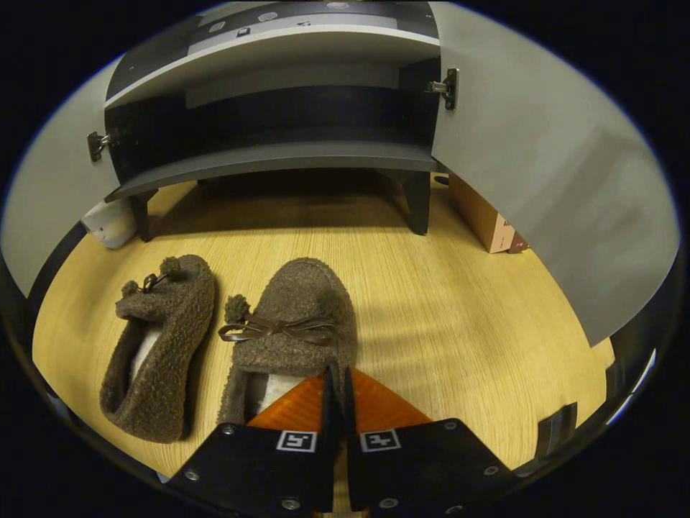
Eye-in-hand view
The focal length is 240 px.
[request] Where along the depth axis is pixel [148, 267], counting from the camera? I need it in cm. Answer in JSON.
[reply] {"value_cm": 25.3}
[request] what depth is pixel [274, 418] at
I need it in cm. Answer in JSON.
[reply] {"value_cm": 7.5}
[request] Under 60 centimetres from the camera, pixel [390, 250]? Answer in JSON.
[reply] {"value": true}
